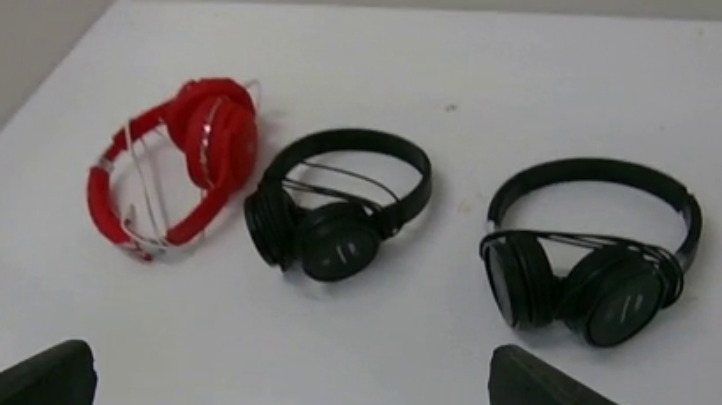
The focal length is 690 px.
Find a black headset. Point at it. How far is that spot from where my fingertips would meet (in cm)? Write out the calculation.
Where the fingertips would meet: at (287, 358), depth ≈ 14.9 cm
Black headset: at (626, 279), depth ≈ 44.2 cm
Forward = object depth − fingertip depth = 44.2 − 14.9 = 29.3 cm
Right of the fingertips ≈ 20.6 cm
Down from the fingertips ≈ -1.3 cm
Total distance = √(forward² + right² + down²) = √(29.3² + 20.6² + (-1.3)²) = 35.8 cm
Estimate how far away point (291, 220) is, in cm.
57.6
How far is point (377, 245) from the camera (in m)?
0.567
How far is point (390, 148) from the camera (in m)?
0.643
